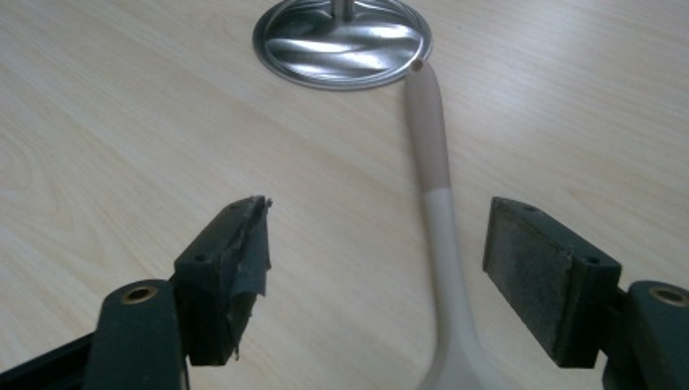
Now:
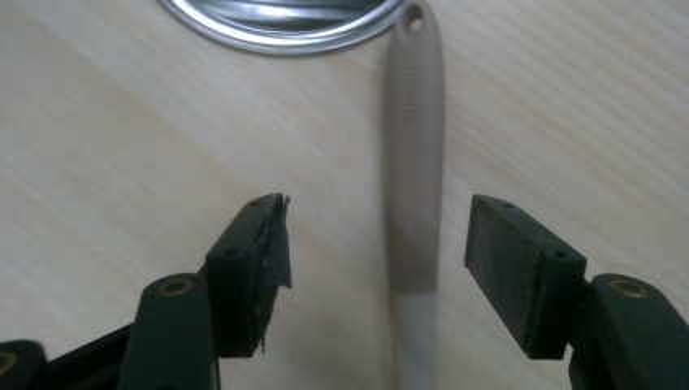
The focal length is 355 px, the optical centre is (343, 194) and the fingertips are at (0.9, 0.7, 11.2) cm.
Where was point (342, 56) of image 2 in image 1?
[378, 89]
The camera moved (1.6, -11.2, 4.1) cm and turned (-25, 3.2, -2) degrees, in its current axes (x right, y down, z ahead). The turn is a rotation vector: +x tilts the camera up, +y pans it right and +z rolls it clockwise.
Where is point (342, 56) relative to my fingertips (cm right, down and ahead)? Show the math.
In image 1: (378, 89)
Lens distortion: small
With the camera's turn undone = (378, 89) rotated by (25, -3.2, 2) degrees = (373, -117)
Disparity in y = -117 - 56 = -173 px
Pixels from centre = -117 - 194 = -311 px
Depth = (focal length × move down - pixels from centre × move ahead) / disparity = (355 × (-11.2) - (-311) × 4.1) / (-173) = (-3976 - (-1275.1)) / (-173) = -2700.9 / (-173) = 15.6 cm
Right of the camera = (x - centre x) × depth / focal length = (342 - 343) × 15.6 / 355 = 0.0 cm
Down from the camera = (y - centre y) × depth / focal length = (56 - 194) × 15.6 / 355 = -6.1 cm
Offset = (right, down, depth) - fingertips = (0.0, -6.1, 15.6) - (0.9, 0.7, 11.2) = (-0.9, -6.8, 4.4) cm
Between the fingers? no
